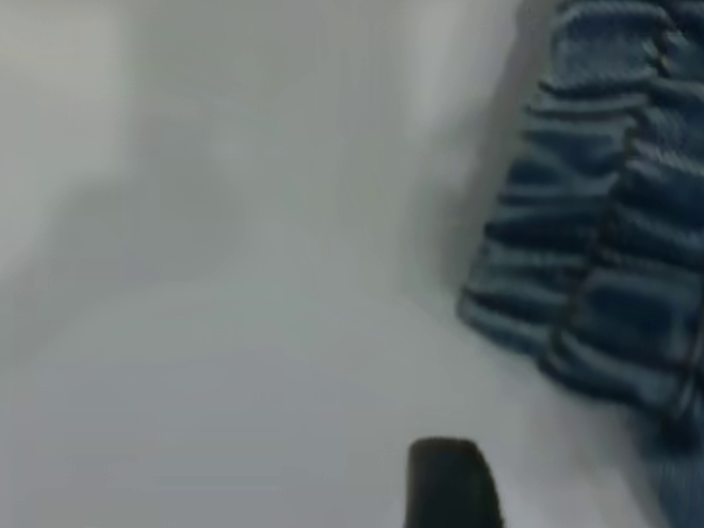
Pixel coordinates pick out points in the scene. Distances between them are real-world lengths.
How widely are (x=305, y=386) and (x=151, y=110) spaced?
5.6 cm

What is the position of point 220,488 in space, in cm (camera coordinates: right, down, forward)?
(-2.4, 4.1, 21.2)

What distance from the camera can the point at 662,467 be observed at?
213 mm

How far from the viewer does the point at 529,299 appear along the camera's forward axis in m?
0.199

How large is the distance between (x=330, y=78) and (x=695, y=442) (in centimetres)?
9.0

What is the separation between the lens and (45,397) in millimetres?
204

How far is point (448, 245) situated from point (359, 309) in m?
0.019

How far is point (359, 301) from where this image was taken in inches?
8.22

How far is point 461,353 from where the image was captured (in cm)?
21.4

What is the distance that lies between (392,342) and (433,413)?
0.62 inches

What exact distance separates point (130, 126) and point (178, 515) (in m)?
0.071

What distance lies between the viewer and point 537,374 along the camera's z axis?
21.6cm

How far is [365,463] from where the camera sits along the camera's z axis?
215mm

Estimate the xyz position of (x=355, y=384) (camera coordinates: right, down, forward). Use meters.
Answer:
(0.001, 0.022, 0.212)

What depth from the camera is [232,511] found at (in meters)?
0.213

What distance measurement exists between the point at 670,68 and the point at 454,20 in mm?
36

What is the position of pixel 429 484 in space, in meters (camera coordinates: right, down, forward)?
(0.007, 0.021, 0.113)

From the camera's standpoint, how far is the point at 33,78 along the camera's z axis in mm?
193
